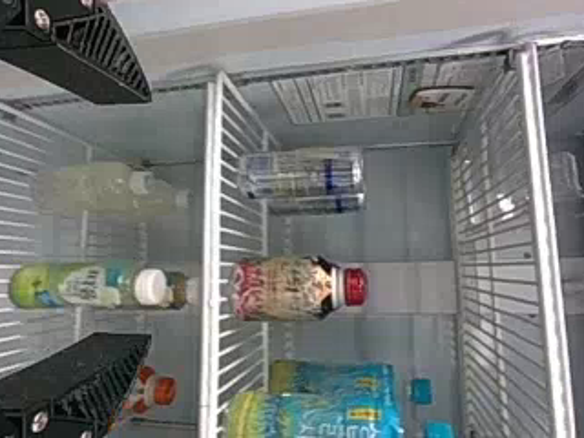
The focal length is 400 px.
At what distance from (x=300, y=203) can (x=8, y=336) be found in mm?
387

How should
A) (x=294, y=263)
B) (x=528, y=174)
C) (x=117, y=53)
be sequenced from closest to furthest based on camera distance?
1. (x=117, y=53)
2. (x=528, y=174)
3. (x=294, y=263)

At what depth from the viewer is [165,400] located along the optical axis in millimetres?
566

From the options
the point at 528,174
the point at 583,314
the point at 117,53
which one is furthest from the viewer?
the point at 583,314

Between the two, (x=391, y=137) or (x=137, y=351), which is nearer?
(x=137, y=351)

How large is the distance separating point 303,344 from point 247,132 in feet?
1.243

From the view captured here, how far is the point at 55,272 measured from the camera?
0.459m

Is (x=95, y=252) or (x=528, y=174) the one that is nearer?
(x=528, y=174)

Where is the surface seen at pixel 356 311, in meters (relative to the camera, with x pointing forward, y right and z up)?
(0.655, 0.107, -0.153)

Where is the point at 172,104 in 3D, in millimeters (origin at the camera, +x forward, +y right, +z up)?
(481, -145, 139)

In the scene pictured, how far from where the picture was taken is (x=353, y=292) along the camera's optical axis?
0.385m

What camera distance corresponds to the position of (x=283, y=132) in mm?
586

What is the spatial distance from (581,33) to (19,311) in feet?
2.182

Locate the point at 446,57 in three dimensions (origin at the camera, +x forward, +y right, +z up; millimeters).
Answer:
(379, 149, 156)

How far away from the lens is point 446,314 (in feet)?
2.062

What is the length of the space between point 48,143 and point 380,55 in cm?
45.1

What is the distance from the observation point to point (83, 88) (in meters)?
0.150

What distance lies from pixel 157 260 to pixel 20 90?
0.383 m

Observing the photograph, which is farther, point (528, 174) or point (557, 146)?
point (557, 146)

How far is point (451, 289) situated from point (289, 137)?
0.350m

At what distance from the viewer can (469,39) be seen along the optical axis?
1.154ft

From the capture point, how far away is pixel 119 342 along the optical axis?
0.159 m

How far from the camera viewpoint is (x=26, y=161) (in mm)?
508
